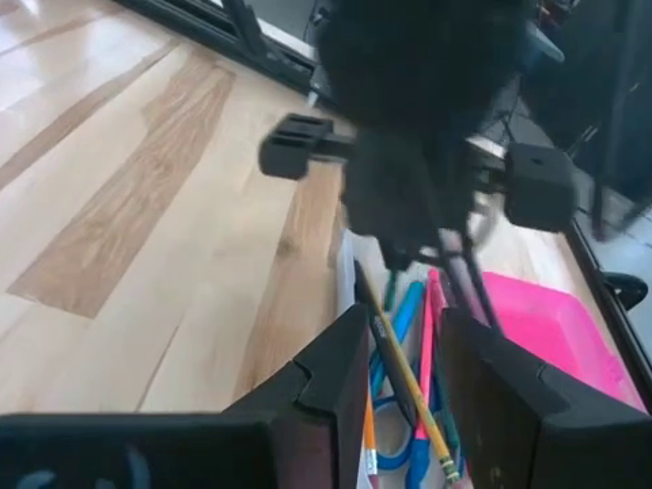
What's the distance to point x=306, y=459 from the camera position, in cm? I'd estimate 4.3 cm.
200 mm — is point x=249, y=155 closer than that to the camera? No
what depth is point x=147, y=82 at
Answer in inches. Approximately 17.7 in.
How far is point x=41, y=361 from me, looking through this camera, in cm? Close to 23.6 cm.
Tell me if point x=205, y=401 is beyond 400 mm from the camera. No
